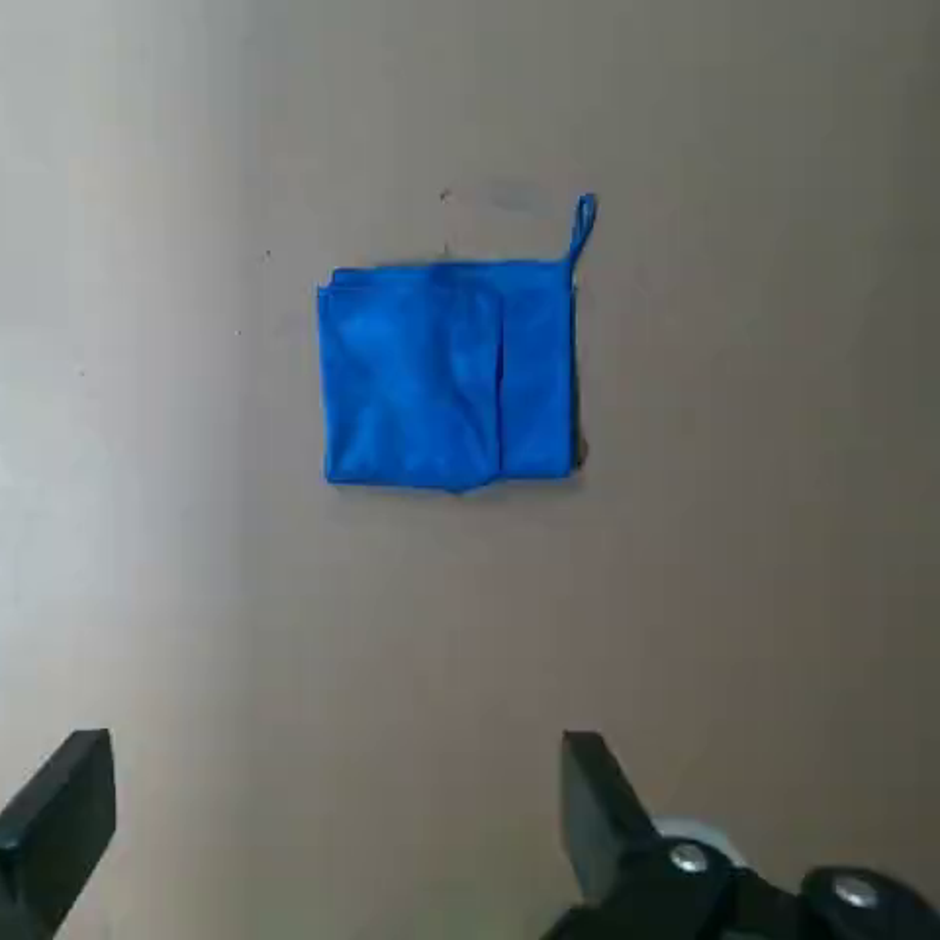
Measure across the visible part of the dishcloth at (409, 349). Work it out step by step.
Real size ≈ 17.1 cm
Edges: (320, 354), (574, 341)
Apparent size = √((574 − 320)² + (354 − 341)²) = 254 px
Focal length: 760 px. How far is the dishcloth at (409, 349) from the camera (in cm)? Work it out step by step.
Depth = focal length × real size ÷ apparent size = 760 × 17.1 ÷ 254 = 51.2 cm
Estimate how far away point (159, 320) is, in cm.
52.0
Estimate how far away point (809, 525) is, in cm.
52.5
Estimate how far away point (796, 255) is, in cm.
49.3
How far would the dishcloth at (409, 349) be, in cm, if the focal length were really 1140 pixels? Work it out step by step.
Depth = focal length × real size ÷ apparent size = 1140 × 17.1 ÷ 254 = 76.7 cm
